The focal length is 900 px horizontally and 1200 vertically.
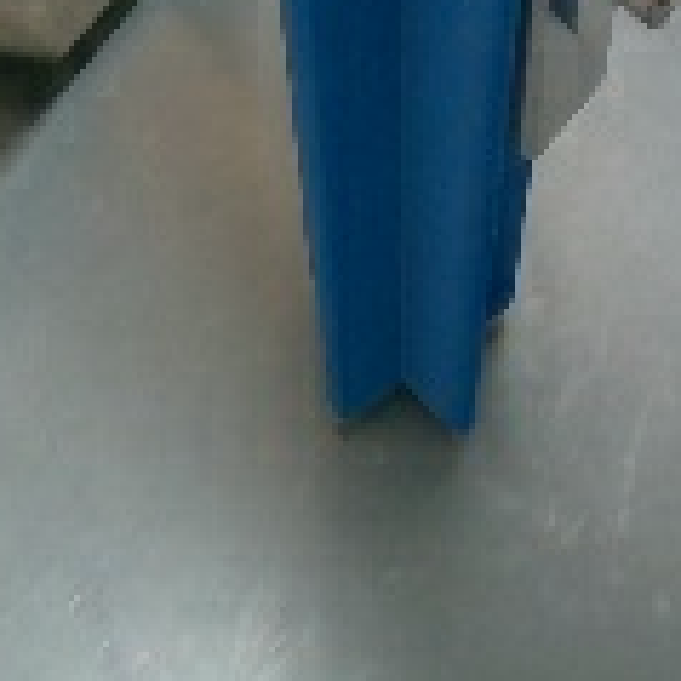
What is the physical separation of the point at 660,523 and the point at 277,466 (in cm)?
7.7

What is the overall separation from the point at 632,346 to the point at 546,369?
0.064 ft

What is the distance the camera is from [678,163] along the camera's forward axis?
0.20 metres

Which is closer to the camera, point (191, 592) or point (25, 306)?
point (191, 592)

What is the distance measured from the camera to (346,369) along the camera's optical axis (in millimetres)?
161

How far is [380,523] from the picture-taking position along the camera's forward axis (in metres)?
0.18

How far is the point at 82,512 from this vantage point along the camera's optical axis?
0.602 feet

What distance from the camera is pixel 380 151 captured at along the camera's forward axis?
128 millimetres

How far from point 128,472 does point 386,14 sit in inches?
3.96

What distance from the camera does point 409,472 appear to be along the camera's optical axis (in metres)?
0.18

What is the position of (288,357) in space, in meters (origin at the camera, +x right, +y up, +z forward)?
(-0.010, -0.002, 0.192)

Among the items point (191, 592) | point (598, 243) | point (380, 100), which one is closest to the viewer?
point (380, 100)

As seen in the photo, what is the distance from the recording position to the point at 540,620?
0.564ft

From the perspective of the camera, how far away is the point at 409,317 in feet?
0.51

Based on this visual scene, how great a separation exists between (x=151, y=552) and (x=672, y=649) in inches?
3.92

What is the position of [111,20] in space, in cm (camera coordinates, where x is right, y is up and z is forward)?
(-5.7, 6.0, 22.2)

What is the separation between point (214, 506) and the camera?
182mm

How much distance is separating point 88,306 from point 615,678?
121mm

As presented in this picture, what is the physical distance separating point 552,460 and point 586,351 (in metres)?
0.02

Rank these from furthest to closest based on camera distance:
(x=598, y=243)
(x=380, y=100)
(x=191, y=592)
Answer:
1. (x=598, y=243)
2. (x=191, y=592)
3. (x=380, y=100)

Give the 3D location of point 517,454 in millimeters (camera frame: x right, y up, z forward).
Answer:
(36, -17, 183)

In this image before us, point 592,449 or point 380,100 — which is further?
point 592,449
